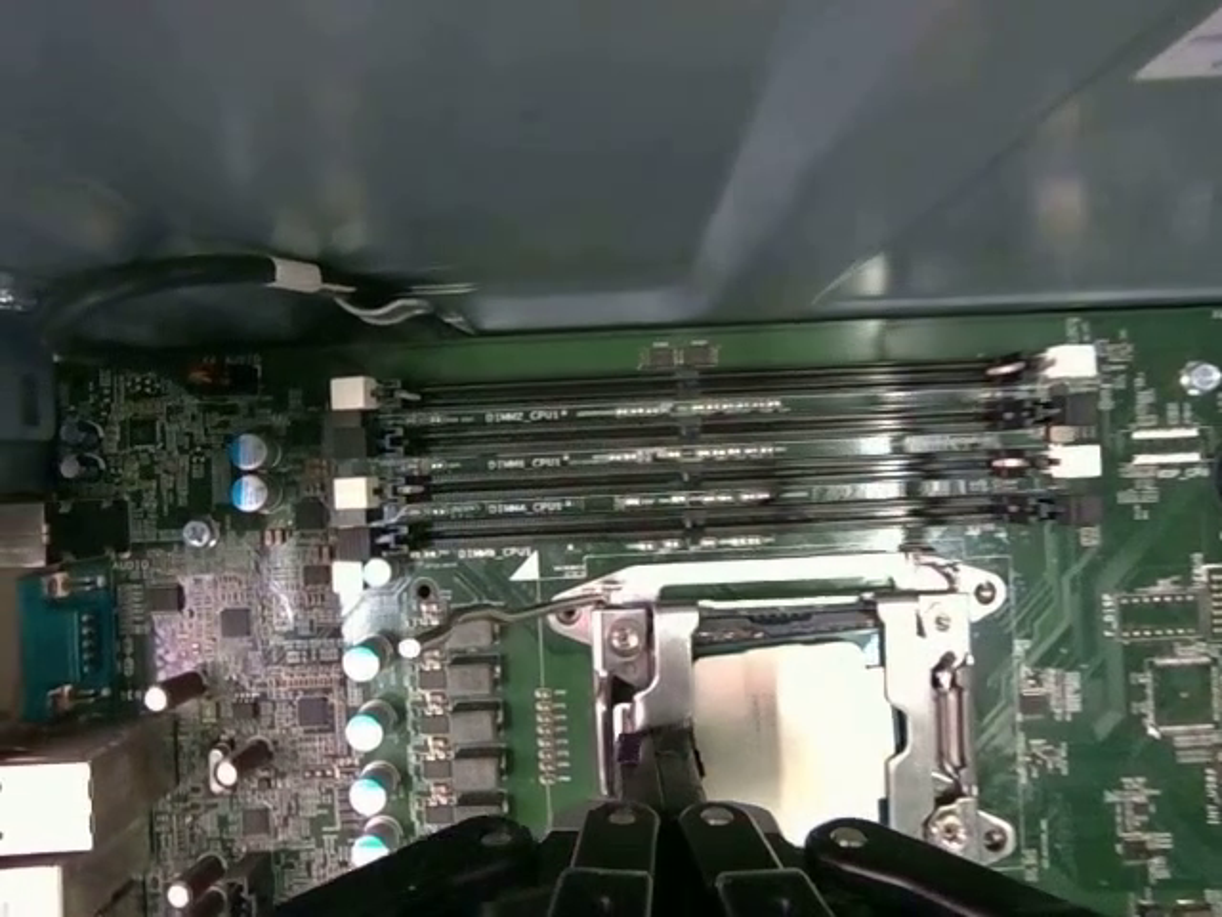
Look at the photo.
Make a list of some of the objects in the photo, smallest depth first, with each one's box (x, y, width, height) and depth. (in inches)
- black cable: [38, 254, 388, 98], 4.3 in
- silver cylindrical capacitor: [166, 854, 59, 55], 6.3 in
- silver cylindrical capacitor: [349, 760, 52, 58], 6.4 in
- silver cylindrical capacitor: [143, 671, 63, 42], 6.4 in
- silver cylindrical capacitor: [342, 634, 53, 50], 6.4 in
- silver cylindrical capacitor: [227, 432, 54, 40], 6.4 in
- silver cylindrical capacitor: [231, 474, 50, 40], 6.4 in
- silver cylindrical capacitor: [346, 697, 55, 56], 6.4 in
- silver cylindrical capacitor: [363, 558, 46, 30], 6.4 in
- silver cylindrical capacitor: [57, 453, 50, 30], 6.5 in
- silver cylindrical capacitor: [351, 816, 52, 51], 6.6 in
- silver cylindrical capacitor: [214, 737, 59, 52], 6.6 in
- silver cylindrical capacitor: [59, 418, 44, 33], 6.6 in
- black memory slot: [405, 409, 580, 46], 6.7 in
- black memory slot: [420, 359, 579, 50], 6.7 in
- black memory slot: [412, 497, 585, 51], 6.7 in
- black memory slot: [426, 453, 565, 48], 6.7 in
- green motherboard: [50, 308, 1172, 607], 6.8 in

